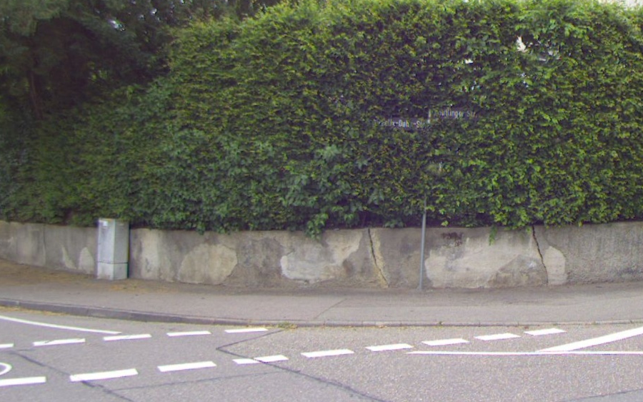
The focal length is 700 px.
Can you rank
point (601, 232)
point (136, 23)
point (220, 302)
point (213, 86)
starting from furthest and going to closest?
point (136, 23) > point (213, 86) > point (601, 232) > point (220, 302)

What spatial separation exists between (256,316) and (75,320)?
8.04 feet

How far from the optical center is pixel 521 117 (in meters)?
11.2

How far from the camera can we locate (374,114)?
1178 centimetres

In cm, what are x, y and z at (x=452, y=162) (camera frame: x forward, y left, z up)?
(1161, -221, 63)

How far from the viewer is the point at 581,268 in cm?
1163

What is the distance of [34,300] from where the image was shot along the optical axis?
37.3 ft

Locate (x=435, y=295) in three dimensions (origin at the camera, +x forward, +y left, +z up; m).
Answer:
(10.87, -1.78, -1.41)

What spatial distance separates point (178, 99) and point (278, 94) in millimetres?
2218

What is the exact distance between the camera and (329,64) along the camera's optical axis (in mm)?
11901

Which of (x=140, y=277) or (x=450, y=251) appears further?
(x=140, y=277)

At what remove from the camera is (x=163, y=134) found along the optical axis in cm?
1379

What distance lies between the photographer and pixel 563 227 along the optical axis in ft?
37.9

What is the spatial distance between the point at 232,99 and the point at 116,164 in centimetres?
346

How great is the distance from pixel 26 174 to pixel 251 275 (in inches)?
304

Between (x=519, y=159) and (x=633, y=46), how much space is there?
271 cm

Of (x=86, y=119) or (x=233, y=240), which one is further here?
(x=86, y=119)

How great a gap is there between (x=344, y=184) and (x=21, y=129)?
9.43 metres

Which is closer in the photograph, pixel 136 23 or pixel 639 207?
pixel 639 207

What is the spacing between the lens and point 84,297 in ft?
38.9

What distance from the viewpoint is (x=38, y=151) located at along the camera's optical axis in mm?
17141

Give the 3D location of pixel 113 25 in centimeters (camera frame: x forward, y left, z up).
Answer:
(1362, 375, 311)

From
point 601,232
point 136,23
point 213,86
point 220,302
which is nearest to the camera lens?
point 220,302
